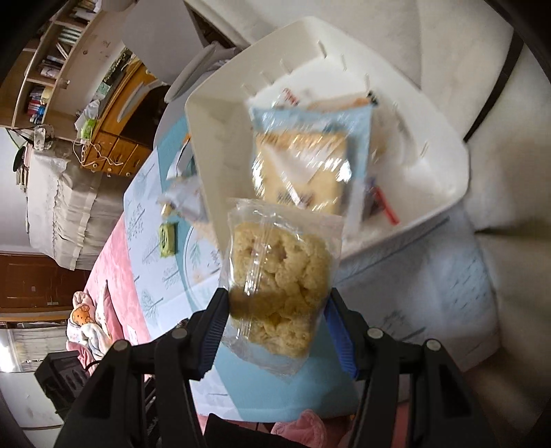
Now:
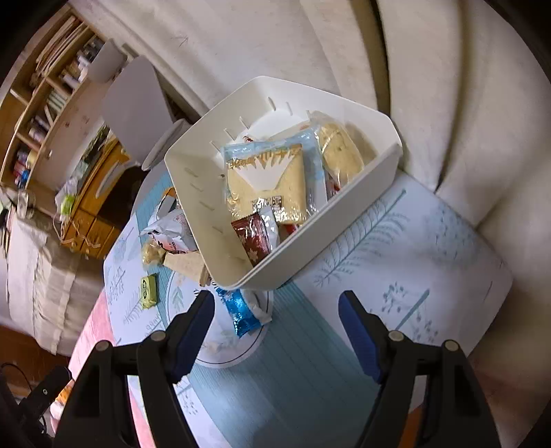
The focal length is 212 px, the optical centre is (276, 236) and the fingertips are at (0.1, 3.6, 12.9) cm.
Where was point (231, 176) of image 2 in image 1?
[260, 148]
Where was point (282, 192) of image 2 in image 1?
[315, 189]
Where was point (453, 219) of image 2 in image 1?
[479, 272]
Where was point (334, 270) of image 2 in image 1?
[349, 278]
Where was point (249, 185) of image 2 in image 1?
[277, 172]
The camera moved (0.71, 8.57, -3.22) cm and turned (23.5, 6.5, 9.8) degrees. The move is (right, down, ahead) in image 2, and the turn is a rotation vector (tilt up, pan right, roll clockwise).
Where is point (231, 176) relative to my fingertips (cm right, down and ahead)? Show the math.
Match in image 1: (260, 148)
Lens distortion: small
With the camera's turn undone = (260, 148) rotated by (-23.5, -6.5, -9.8) degrees = (231, 244)
Disparity in y = 244 − 176 = 68 px
Pixels from centre = 244 − 236 = 8 px
Depth = (focal length × move down − pixels from centre × move ahead) ÷ disparity = (212 × 8.57 − 8 × (-3.22)) ÷ 68 = (1816.84 − (-25.76)) ÷ 68 = 1842.6 ÷ 68 = 27.1 cm
Right of the camera ≈ -6.0 cm
Down from the camera ≈ -8.1 cm
From the fingertips = (right, down, depth) − fingertips = (-6.0, -8.1, 27.1) − (0.1, 3.6, 12.9) = (-6.1, -11.7, 14.2) cm
If I closed now, would that point be between the fingertips? no
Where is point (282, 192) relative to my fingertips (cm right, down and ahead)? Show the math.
Match in image 1: (315, 189)
Lens distortion: small
With the camera's turn undone = (315, 189) rotated by (-23.5, -6.5, -9.8) degrees = (289, 273)
Disparity in y = 273 − 192 = 81 px
Pixels from centre = 273 − 236 = 37 px
Depth = (focal length × move down − pixels from centre × move ahead) ÷ disparity = (212 × 8.57 − 37 × (-3.22)) ÷ 81 = (1816.84 − (-119.14)) ÷ 81 = 1935.98 ÷ 81 = 23.9 cm
Right of the camera = (x − centre x) × depth ÷ focal length = (282 − 276) × 23.9 ÷ 212 = 0.7 cm
Down from the camera = (y − centre y) × depth ÷ focal length = (192 − 236) × 23.9 ÷ 212 = -5.0 cm
From the fingertips = (right, down, depth) − fingertips = (0.7, -5.0, 23.9) − (0.1, 3.6, 12.9) = (0.6, -8.6, 11.0) cm
If I closed now, would that point be between the fingertips? no
